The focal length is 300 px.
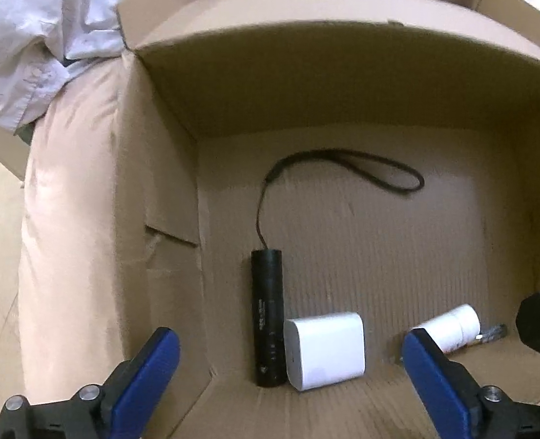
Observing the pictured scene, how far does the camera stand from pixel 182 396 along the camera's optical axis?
0.425ft

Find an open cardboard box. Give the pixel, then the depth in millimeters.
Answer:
(158, 226), 140 millimeters

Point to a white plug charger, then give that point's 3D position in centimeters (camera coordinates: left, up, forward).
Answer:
(326, 350), at (-3.2, -7.5, 15.8)

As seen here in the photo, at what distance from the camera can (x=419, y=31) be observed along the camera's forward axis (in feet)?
0.364

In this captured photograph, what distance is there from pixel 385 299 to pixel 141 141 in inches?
6.78

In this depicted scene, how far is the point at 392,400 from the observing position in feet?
0.406

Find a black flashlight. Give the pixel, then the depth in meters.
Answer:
(268, 316), 0.173 meters

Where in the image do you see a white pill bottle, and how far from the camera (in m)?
(451,328), 0.156 m

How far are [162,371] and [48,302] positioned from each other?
0.659ft

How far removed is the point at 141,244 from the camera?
4.74 inches

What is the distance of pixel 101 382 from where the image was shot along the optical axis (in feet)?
0.581

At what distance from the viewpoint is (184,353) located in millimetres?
145

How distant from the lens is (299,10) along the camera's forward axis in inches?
4.95

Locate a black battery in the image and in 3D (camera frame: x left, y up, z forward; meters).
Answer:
(490, 333), at (-0.163, -0.082, 0.167)

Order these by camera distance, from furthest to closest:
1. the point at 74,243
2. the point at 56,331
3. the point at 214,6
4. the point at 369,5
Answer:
the point at 74,243 → the point at 56,331 → the point at 214,6 → the point at 369,5

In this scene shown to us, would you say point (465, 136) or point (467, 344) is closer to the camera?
point (467, 344)

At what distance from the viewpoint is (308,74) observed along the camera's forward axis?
15.0 cm

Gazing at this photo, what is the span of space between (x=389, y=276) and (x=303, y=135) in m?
0.115

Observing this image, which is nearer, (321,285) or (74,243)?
(321,285)

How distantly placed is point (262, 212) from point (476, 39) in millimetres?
172

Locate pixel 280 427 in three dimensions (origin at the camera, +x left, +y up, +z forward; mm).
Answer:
(-3, -93, 112)

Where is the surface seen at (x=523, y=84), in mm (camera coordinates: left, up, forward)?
(-163, 95, 130)
